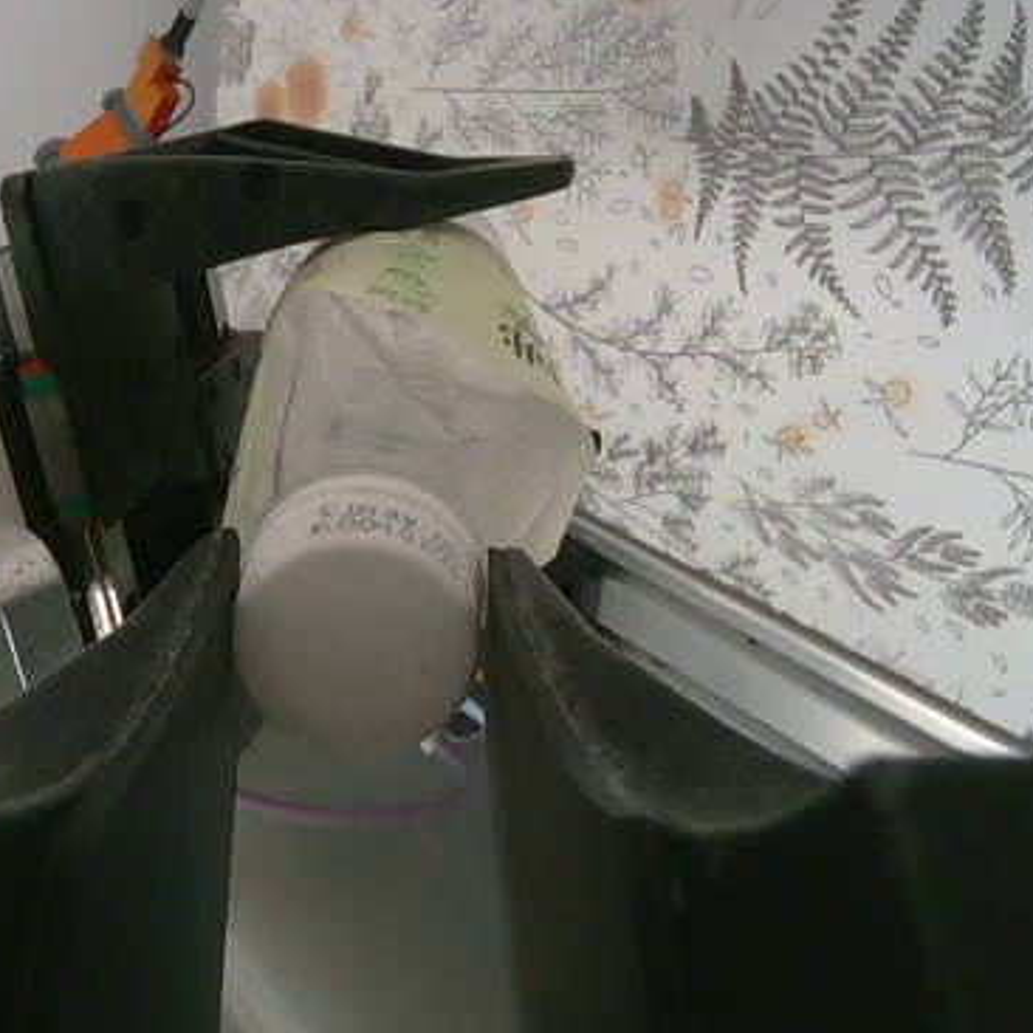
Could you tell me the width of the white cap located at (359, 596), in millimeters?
28 mm.
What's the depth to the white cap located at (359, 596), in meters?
0.127 m.
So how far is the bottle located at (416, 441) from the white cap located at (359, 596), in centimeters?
3.9 cm.
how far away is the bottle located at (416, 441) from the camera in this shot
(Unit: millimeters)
162 mm.
